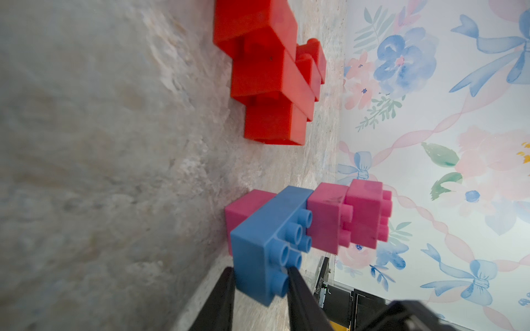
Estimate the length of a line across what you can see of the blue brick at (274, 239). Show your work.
Real size ~ 3.2 cm
Opposite edges: (242, 222), (301, 254)
Size in pixels = sqrt((301 - 242)**2 + (254 - 222)**2) = 67 px
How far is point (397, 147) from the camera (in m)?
0.537
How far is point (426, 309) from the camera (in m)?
0.113
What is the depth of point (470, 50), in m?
0.435
